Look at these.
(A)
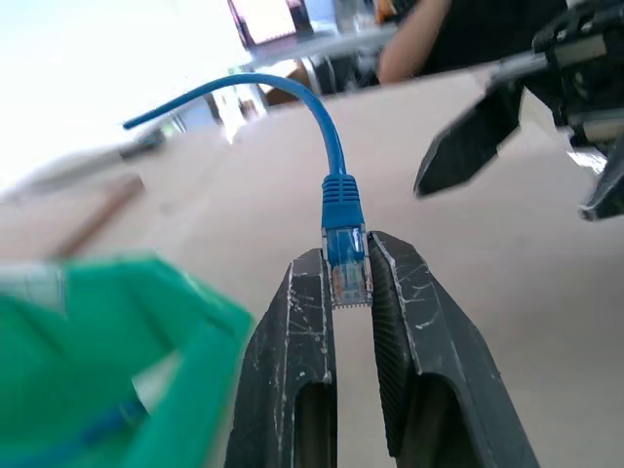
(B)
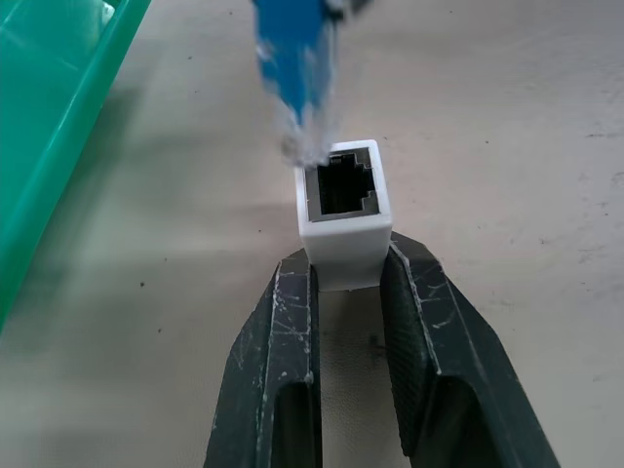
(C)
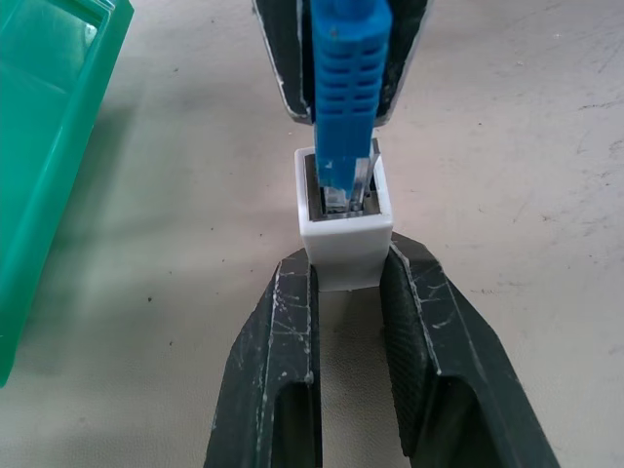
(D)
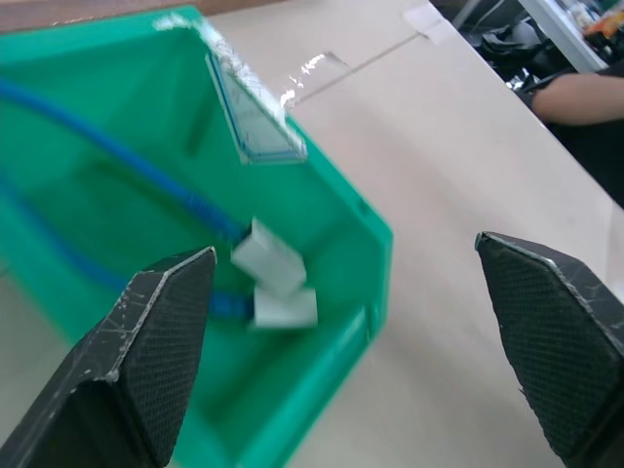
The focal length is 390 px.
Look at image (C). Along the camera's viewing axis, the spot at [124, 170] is 13.8 centimetres out.
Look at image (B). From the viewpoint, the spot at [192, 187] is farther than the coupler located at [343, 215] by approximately 4.9 centimetres.
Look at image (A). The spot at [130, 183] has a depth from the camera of 49.2 centimetres.
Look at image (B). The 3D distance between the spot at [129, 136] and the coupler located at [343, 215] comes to 10.2 centimetres.
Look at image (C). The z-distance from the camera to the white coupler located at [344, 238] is 7.6 centimetres.
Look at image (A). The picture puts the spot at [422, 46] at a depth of 82.9 centimetres.
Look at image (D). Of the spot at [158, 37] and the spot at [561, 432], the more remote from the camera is the spot at [158, 37].
